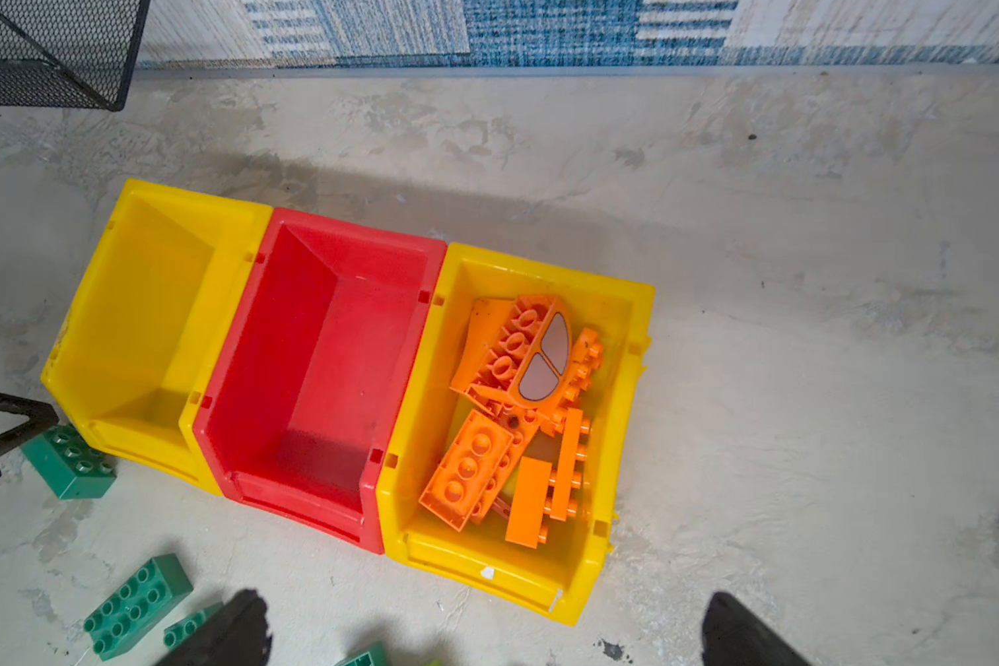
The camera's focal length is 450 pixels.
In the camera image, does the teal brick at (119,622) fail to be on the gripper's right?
yes
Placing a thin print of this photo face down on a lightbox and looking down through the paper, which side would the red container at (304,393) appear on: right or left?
right
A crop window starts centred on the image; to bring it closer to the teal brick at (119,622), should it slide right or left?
left
